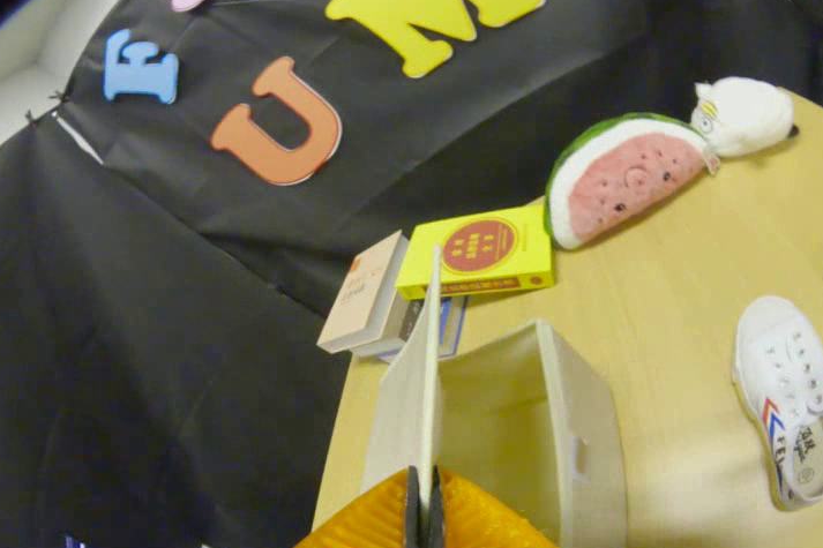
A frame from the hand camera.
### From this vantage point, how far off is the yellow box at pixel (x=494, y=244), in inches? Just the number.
24.4

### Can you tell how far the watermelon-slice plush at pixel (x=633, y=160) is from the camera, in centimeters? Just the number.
45.1

